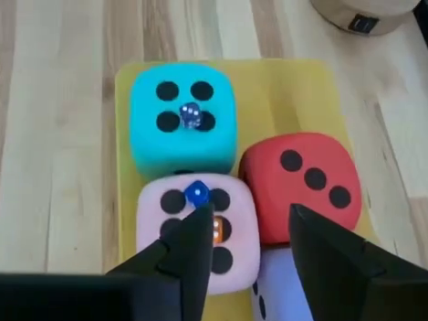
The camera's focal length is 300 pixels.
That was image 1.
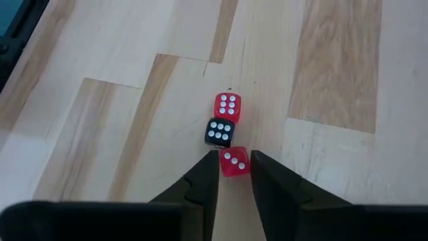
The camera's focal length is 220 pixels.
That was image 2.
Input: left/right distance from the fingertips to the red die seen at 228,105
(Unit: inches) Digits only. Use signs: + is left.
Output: +0.2
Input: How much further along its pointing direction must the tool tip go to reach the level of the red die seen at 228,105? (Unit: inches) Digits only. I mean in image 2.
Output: 0.6
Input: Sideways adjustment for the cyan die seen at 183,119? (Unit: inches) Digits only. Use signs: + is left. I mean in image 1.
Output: +1.6
